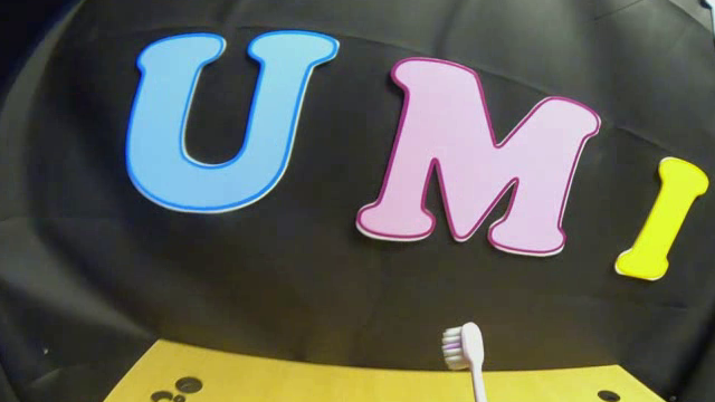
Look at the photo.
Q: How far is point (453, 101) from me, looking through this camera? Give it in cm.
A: Depth: 49.0 cm.
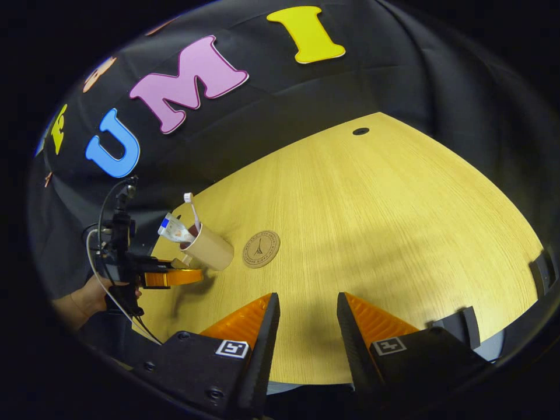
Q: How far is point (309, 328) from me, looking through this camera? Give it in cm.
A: Depth: 20.0 cm.
